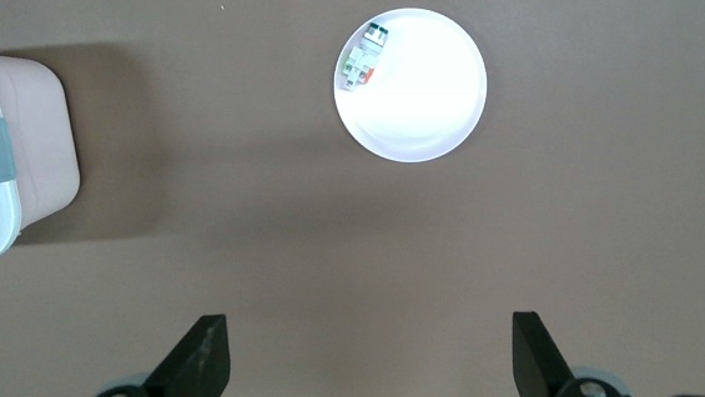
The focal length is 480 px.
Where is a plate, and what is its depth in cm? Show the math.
Pixel: (419, 104)
Opposite edges: (333, 85), (486, 85)
Size in pixels = 486 - 333 = 153 px
Actual size ~ 18.4 cm
Depth = focal length * actual size / size in pixels = 480 * 18.4 / 153 = 57.7 cm
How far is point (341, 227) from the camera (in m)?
0.631
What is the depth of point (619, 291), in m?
0.626
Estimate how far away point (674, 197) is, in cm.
60.4
